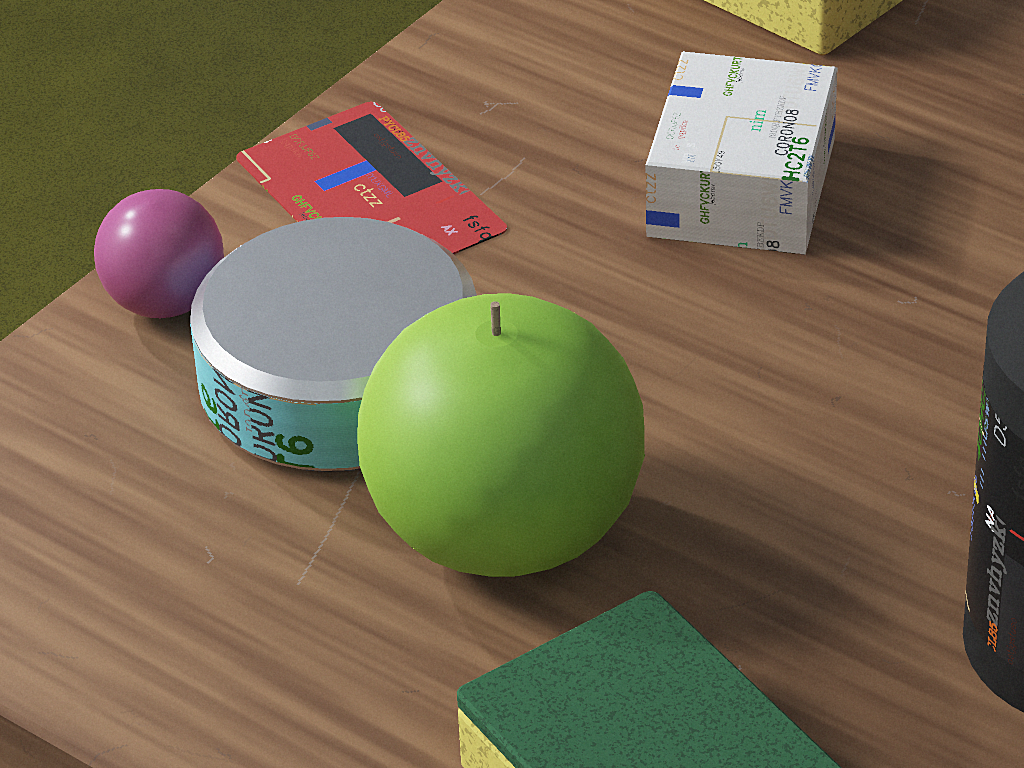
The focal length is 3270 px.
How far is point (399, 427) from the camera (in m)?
0.883
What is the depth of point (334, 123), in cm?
108.9
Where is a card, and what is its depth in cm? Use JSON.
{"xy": [370, 178], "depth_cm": 106.5}
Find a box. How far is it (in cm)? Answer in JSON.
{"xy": [741, 152], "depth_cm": 102.0}
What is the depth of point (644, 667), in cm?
85.3
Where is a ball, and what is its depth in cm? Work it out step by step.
Location: (156, 252)
Edge pixels: (121, 305), (189, 197)
Apparent size = sqrt((189 - 121)^2 + (305 - 197)^2) = 128 px
Actual size: about 3.9 cm
Distance from the camera = focal length * actual size / apparent size = 3270 * 3.9 / 128 = 99.6 cm
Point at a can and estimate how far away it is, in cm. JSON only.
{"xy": [311, 331], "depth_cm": 95.3}
